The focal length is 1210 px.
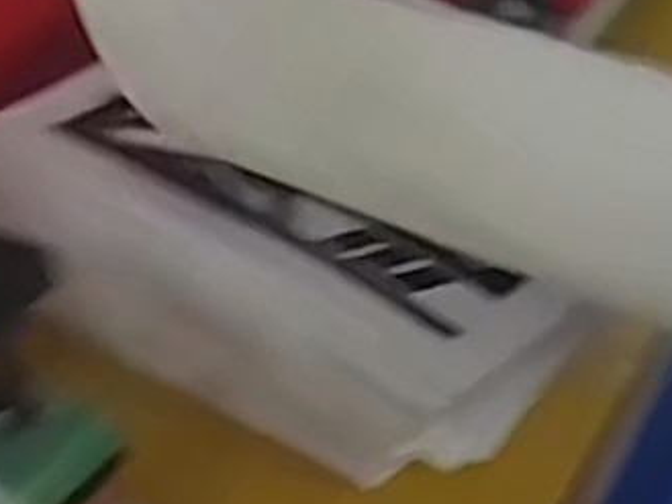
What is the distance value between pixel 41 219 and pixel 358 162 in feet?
0.694

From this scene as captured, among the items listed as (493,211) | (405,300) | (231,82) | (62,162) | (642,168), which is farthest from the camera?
(62,162)

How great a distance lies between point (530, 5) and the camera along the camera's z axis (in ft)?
2.618

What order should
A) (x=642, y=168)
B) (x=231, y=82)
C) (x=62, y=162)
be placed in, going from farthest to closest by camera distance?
(x=62, y=162)
(x=231, y=82)
(x=642, y=168)

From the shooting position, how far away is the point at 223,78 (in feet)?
1.493

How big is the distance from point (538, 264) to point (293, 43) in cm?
11.6

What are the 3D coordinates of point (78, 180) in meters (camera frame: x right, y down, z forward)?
(-0.121, -0.034, 0.596)

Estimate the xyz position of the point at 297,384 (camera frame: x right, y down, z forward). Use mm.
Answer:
(-16, 58, 531)

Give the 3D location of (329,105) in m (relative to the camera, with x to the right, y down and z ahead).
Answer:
(-0.002, -0.051, 0.421)

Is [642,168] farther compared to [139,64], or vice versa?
[139,64]

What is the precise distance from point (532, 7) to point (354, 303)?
0.370 meters

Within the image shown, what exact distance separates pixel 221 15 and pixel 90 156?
194 millimetres

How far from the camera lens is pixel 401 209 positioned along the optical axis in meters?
0.465

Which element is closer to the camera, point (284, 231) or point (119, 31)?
point (119, 31)

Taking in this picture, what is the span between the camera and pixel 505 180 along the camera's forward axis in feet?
1.278

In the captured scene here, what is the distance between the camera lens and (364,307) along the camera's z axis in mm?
500

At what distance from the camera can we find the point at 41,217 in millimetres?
595

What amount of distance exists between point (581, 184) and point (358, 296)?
155 millimetres

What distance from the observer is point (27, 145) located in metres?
0.617

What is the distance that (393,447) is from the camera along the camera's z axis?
0.517 meters

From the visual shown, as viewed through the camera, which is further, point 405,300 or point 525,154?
point 405,300

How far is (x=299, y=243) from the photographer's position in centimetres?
52.9

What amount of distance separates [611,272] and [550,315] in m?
0.081
